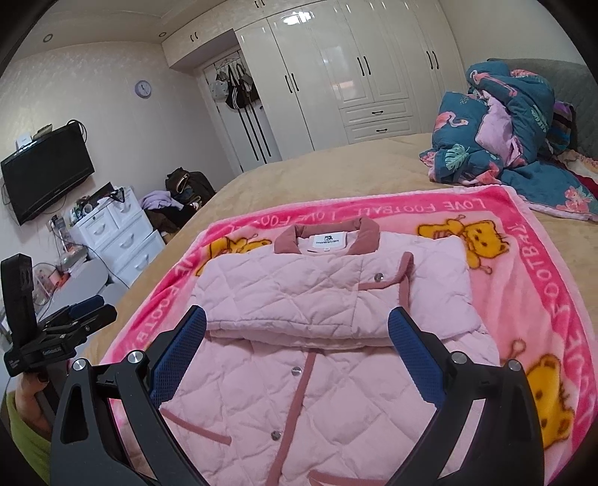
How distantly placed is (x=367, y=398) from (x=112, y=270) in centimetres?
161.2

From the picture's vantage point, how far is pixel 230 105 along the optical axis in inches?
108.45

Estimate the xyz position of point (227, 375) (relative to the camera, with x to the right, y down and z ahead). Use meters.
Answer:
(-0.109, 0.200, 0.304)

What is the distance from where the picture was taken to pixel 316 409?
0.231 m

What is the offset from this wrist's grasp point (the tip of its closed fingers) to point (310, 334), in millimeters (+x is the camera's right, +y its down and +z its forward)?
(17, 87, 173)

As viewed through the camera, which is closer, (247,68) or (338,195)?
(338,195)

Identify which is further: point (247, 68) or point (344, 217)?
point (247, 68)

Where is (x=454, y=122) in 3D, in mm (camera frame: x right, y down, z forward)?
(619, -487, 649)

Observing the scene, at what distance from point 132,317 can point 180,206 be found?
1.400 metres

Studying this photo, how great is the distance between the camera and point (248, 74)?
2.468 metres

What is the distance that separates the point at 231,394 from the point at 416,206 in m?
0.609

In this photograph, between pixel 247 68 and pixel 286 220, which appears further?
pixel 247 68

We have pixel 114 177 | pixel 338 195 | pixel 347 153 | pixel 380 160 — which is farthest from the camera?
pixel 114 177

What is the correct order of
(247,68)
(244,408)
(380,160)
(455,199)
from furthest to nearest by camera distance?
1. (247,68)
2. (380,160)
3. (455,199)
4. (244,408)

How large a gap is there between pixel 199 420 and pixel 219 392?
0.058m

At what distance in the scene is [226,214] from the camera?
995 millimetres

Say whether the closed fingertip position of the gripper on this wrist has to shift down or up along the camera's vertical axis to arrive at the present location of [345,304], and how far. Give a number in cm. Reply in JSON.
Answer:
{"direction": "down", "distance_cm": 4.5}

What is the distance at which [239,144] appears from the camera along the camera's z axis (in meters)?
3.169

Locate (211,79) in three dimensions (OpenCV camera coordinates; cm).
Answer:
(-125.8, -245.0, 253.5)

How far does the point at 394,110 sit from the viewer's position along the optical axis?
200.4cm

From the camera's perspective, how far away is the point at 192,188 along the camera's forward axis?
2.089 meters

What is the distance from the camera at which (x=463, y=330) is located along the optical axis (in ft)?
0.752

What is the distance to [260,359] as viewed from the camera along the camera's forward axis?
320 millimetres

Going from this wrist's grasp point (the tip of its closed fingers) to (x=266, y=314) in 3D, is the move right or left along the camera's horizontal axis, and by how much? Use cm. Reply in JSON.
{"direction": "left", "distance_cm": 4.7}

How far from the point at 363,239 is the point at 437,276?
0.622 feet

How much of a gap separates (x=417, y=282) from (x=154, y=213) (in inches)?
72.12

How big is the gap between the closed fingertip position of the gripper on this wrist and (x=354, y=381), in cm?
19.5
